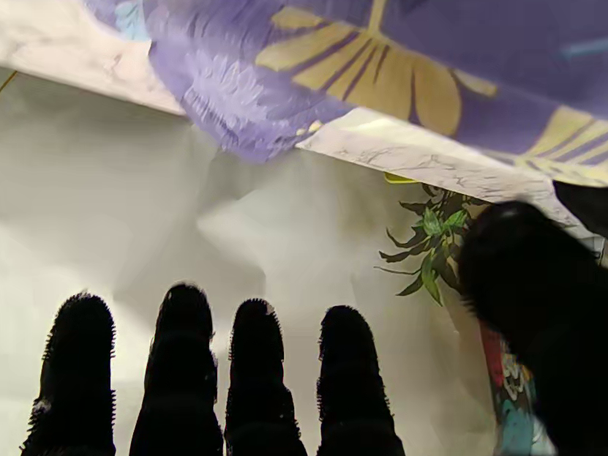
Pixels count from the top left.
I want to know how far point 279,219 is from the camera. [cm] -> 86.0 centimetres
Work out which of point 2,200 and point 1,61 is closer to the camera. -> point 1,61
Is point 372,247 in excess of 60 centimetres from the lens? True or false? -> true
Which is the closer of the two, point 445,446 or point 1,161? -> point 1,161
